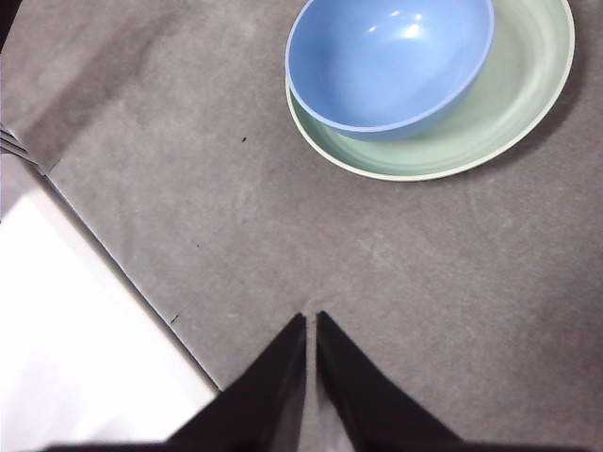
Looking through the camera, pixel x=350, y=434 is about 7.3 cm away.
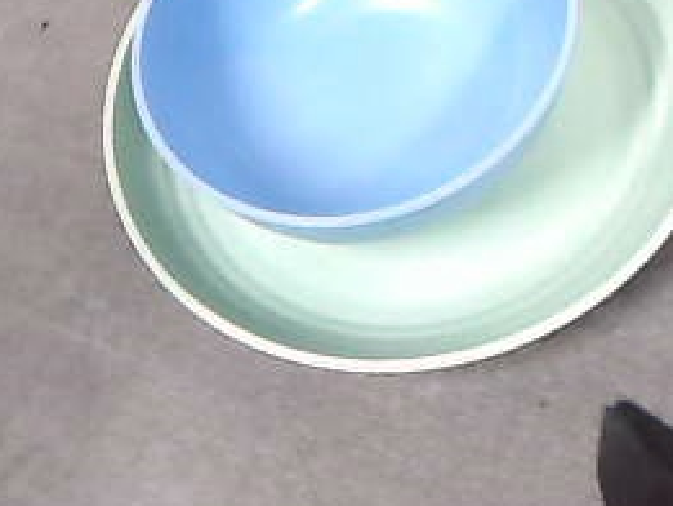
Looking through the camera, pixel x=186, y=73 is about 38.2 cm away.
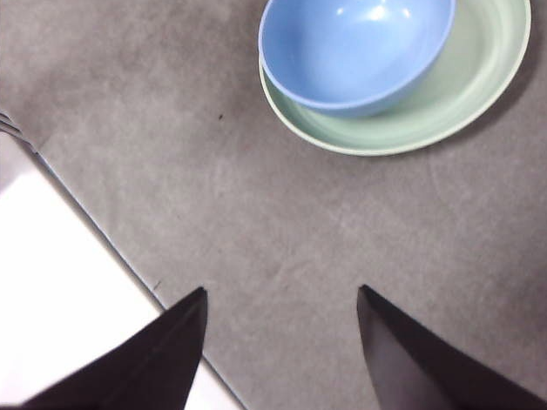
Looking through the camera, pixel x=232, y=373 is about 29.2 cm away.
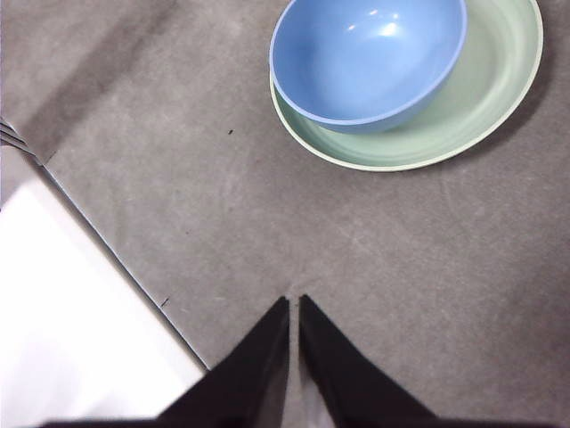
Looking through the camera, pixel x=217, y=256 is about 33.2 cm away.
